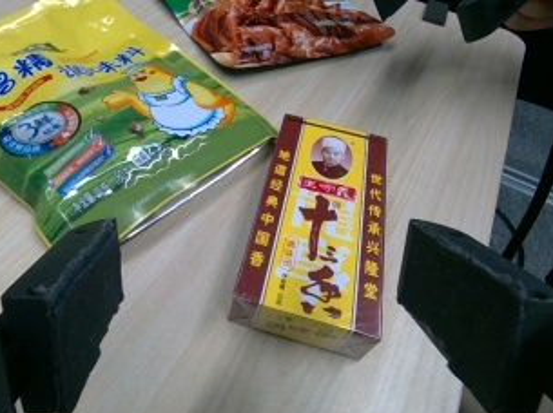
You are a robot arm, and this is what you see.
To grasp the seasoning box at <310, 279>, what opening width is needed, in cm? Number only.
5.7
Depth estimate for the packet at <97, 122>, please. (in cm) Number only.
20.4
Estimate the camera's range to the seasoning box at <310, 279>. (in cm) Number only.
15.9
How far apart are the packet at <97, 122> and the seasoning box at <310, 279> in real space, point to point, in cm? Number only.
13.4
